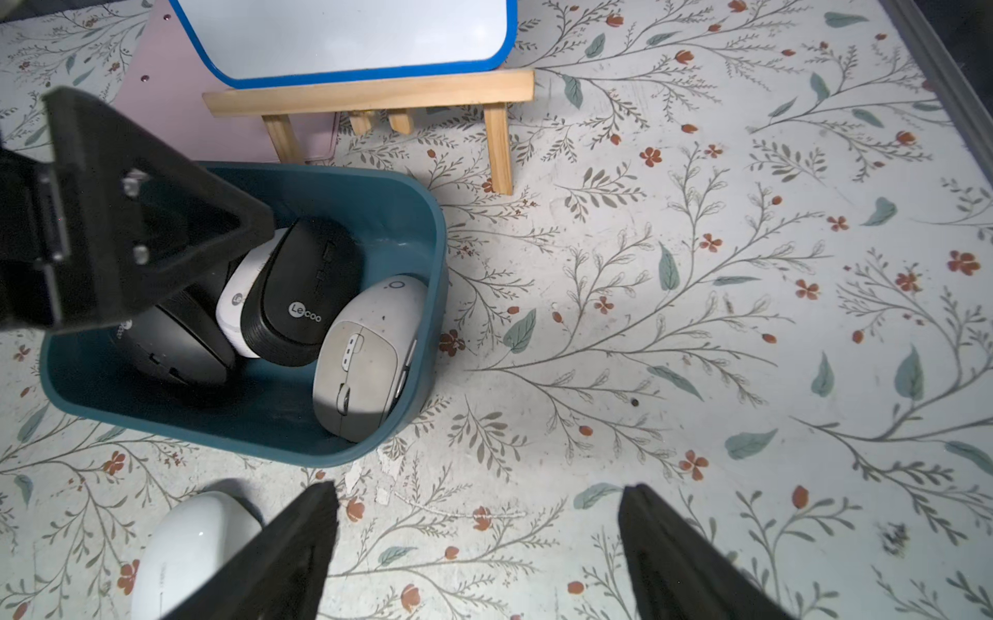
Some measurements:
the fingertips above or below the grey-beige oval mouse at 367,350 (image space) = below
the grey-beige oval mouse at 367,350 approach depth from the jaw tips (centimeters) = 11.3
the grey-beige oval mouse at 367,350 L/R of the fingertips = left
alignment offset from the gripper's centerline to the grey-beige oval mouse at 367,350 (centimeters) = left 7.0, down 2.9
